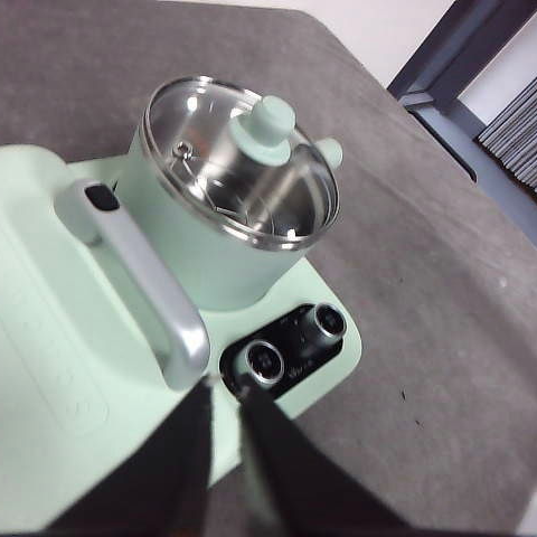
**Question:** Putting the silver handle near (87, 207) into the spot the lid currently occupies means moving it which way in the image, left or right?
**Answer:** Right.

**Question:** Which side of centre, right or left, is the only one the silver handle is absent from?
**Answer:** Right.

